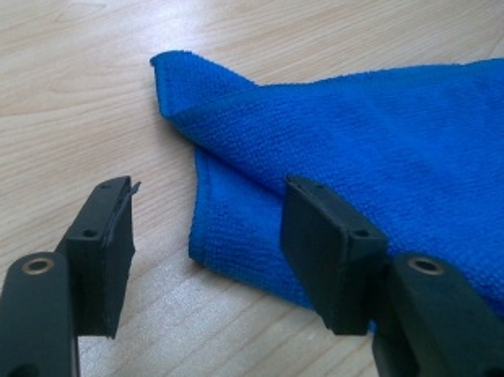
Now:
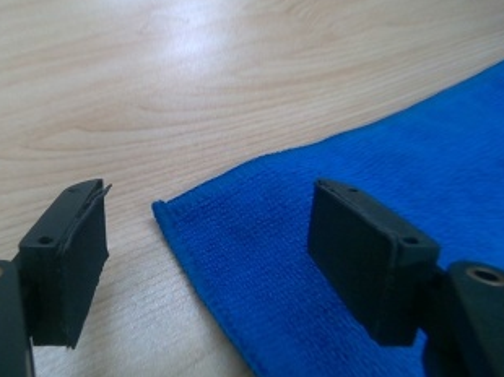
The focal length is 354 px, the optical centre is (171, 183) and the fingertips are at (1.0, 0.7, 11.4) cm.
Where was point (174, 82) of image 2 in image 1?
[86, 63]
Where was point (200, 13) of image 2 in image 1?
out of view
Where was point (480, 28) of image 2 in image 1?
out of view
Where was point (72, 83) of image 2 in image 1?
out of view
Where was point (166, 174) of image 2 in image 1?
[72, 149]
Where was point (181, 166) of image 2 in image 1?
[86, 141]
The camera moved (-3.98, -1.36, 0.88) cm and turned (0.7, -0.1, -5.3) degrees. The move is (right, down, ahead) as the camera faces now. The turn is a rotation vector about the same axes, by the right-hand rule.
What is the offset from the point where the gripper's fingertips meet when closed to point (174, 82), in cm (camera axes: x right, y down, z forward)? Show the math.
In image 1: (86, 63)
Lens distortion: small
Corrected for the turn = (86, 63) rotated by (-0.7, 0.1, 5.3) degrees = (98, 61)
Parallax in x = 98 - 174 = -76 px
Pixels from centre = 98 - 171 = -73 px
Depth = (focal length · move right - pixels from centre · move ahead) / parallax = (354 · (-3.98) - (-73) · 0.88) / (-76) = (-1408.92 - (-64.24)) / (-76) = -1344.68 / (-76) = 17.7 cm
Right of the camera = (x - centre x) · depth / focal length = (174 - 171) · 17.7 / 354 = 0.1 cm
Down from the camera = (y - centre y) · depth / focal length = (82 - 183) · 17.7 / 354 = -5.0 cm
From the fingertips = (right, down, depth) - fingertips = (0.1, -5.0, 17.7) - (1.0, 0.7, 11.4) = (-0.9, -5.7, 6.3) cm
Between the fingers? no
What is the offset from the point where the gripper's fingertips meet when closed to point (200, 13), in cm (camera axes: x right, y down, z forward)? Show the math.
In image 1: out of view, so can't triangulate
Estimated depth ≈ 20.8 cm
Right of the camera = (x - centre x) · depth / focal length = (200 - 171) · 20.8 / 354 = 1.7 cm
Down from the camera = (y - centre y) · depth / focal length = (13 - 183) · 20.8 / 354 = -10.0 cm
From the fingertips = (right, down, depth) - fingertips = (1.7, -10.0, 20.8) - (1.0, 0.7, 11.4) = (0.7, -10.7, 9.4) cm
Between the fingers? no
